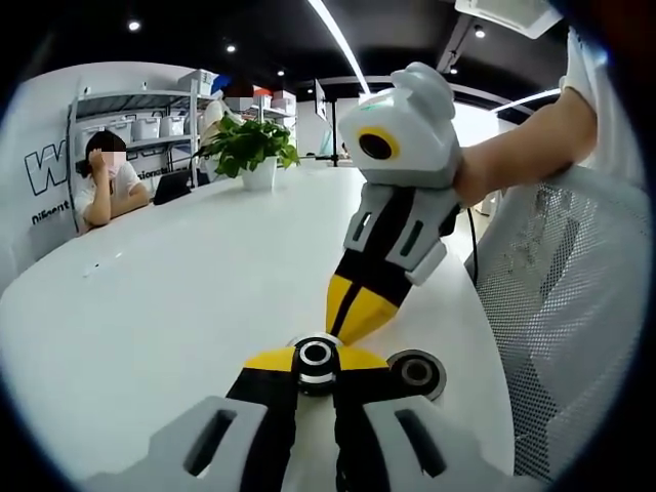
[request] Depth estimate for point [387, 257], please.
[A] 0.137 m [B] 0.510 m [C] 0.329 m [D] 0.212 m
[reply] A
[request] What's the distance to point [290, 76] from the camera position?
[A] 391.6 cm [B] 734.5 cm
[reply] A
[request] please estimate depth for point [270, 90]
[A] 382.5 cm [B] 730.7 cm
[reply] A
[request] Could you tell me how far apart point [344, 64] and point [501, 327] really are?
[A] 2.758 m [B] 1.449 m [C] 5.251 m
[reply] C
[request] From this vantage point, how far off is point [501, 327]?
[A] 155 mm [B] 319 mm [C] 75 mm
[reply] A
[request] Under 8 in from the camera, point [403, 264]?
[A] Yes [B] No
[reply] A
